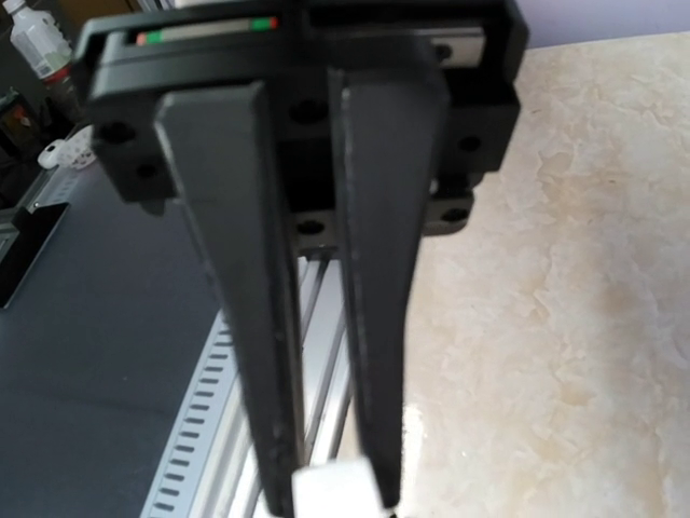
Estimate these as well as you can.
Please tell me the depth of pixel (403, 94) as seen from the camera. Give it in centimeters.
9.4 centimetres
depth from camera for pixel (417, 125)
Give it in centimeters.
9.4 centimetres
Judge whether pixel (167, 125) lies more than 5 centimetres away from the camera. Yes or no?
yes
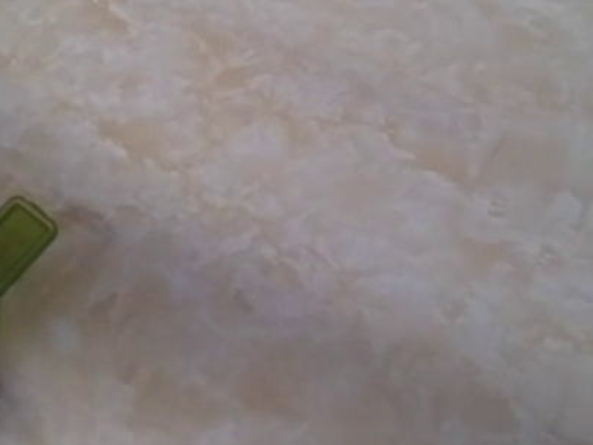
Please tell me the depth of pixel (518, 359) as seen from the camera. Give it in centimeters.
28.2 centimetres
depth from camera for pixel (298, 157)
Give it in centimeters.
33.5 centimetres
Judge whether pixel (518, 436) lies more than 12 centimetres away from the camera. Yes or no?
yes
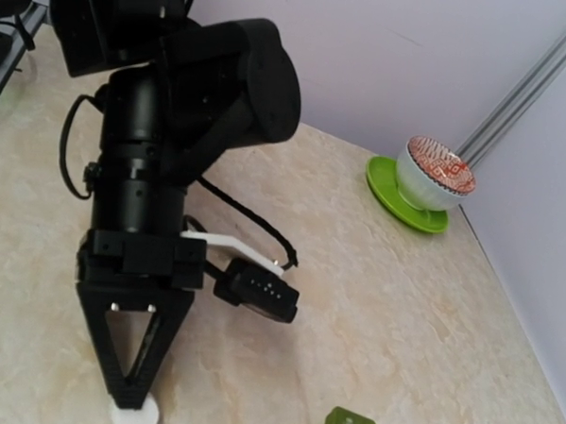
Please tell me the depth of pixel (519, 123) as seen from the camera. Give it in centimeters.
79.0 centimetres
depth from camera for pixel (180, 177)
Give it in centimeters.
25.9 centimetres
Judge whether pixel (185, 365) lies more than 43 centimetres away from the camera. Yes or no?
no
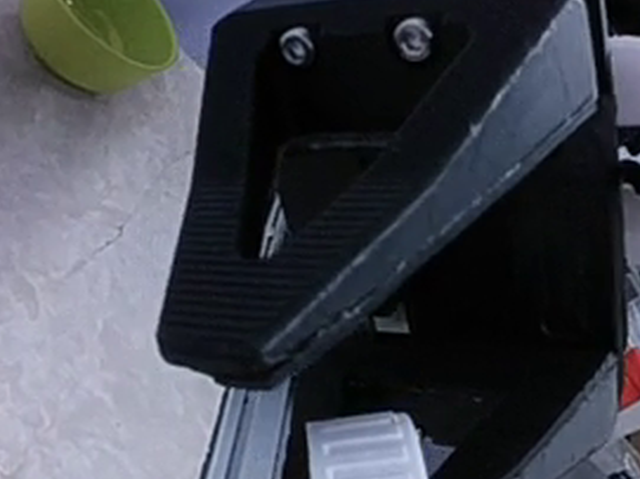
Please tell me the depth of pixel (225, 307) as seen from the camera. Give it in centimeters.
9.8 centimetres
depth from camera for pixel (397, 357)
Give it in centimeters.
17.7 centimetres
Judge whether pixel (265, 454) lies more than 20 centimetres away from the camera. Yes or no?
yes
